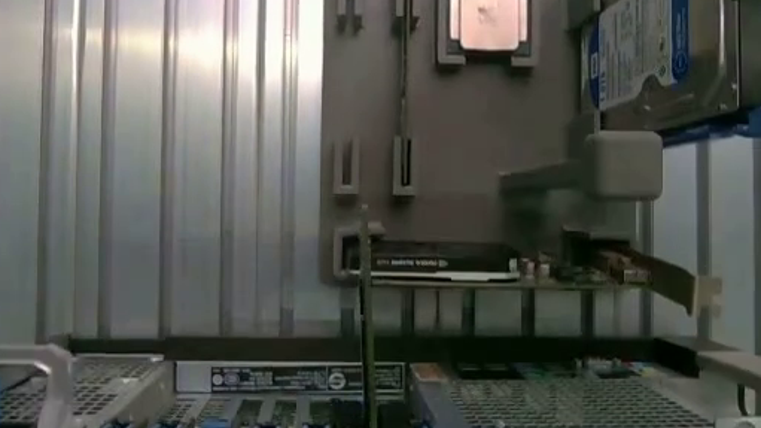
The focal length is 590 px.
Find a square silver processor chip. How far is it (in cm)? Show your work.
Position in the image: (490, 15)
Edge pixels: (459, 17), (524, 17)
Span in the image = 524 - 459 = 65 px
True span ≈ 4.2 cm
Depth = focal length · true span / span in the image = 590 · 4.2 / 65 = 38.1 cm
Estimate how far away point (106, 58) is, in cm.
38.4
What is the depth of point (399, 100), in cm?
38.0
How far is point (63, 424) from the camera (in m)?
0.24
